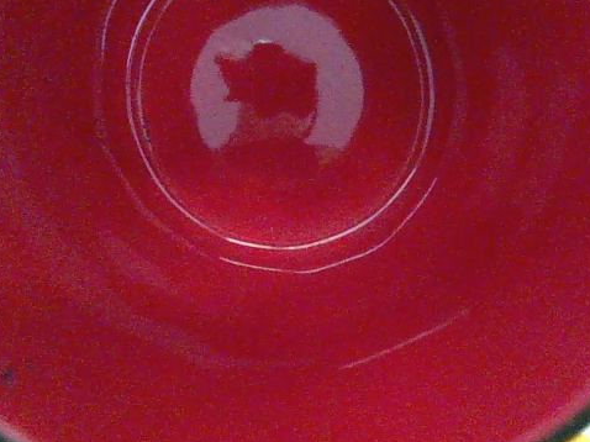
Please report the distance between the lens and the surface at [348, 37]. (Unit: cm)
Maybe 12.5 centimetres.
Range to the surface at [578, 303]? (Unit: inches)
2.4 inches or so.
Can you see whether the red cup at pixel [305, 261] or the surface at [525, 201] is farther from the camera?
The red cup at pixel [305, 261].
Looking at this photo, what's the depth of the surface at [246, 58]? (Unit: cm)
Somewhere near 12.7 centimetres.
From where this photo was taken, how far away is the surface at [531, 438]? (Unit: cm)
Approximately 5.3 centimetres.
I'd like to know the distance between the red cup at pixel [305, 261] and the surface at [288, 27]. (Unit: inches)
I get 2.4 inches.
